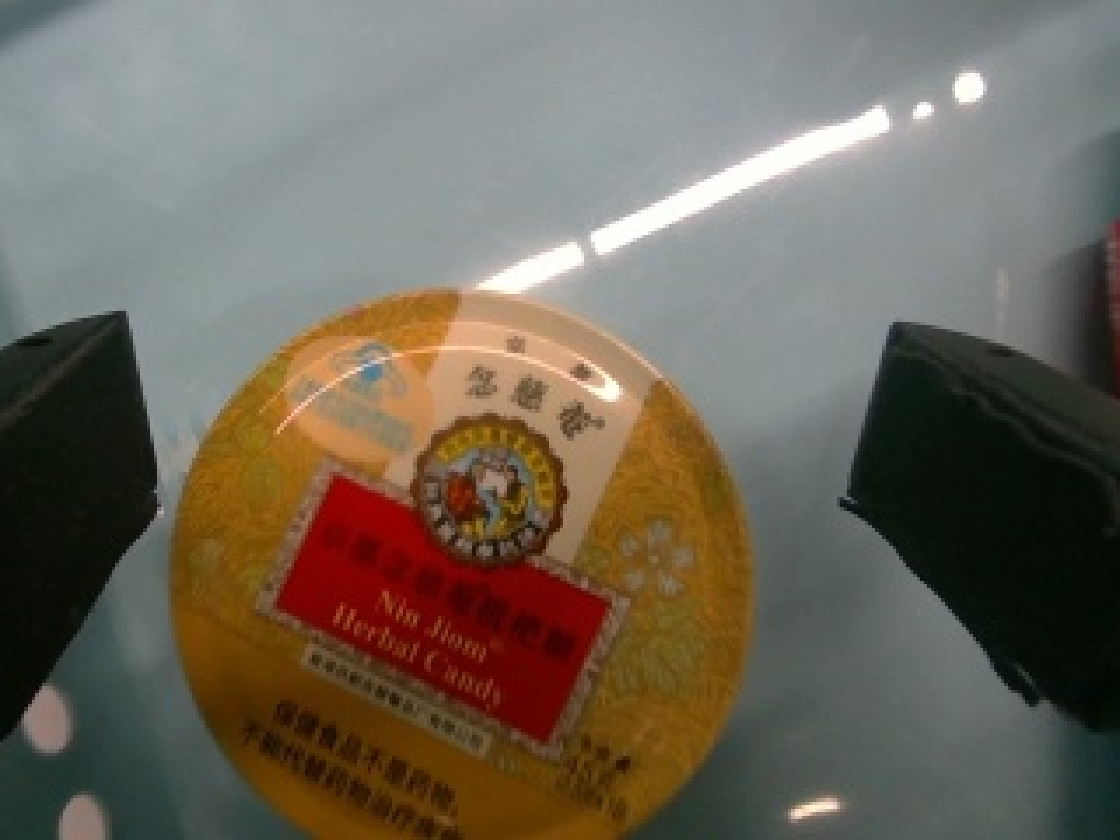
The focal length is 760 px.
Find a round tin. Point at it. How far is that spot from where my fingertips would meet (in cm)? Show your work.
Where the fingertips would meet: pixel (484, 387), depth ~ 10.8 cm
Round tin: pixel (463, 547), depth ~ 9.0 cm
Ahead = object depth - fingertip depth = 9.0 - 10.8 = -1.8 cm
Right of the fingertips ~ -0.3 cm
Down from the fingertips ~ 2.0 cm
Total distance = sqrt(ahead**2 + right**2 + down**2) = sqrt((-1.8)**2 + (-0.3)**2 + 2.0**2) = 2.7 cm
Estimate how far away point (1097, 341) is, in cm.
10.6
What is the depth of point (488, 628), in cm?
8.9
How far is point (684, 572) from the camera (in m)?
0.087
